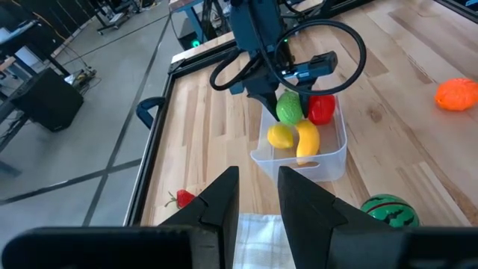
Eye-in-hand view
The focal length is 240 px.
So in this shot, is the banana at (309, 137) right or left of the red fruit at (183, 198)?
right

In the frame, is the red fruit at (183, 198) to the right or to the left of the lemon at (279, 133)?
left

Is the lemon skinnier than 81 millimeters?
yes

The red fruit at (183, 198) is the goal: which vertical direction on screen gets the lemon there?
down

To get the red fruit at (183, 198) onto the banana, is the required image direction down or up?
up

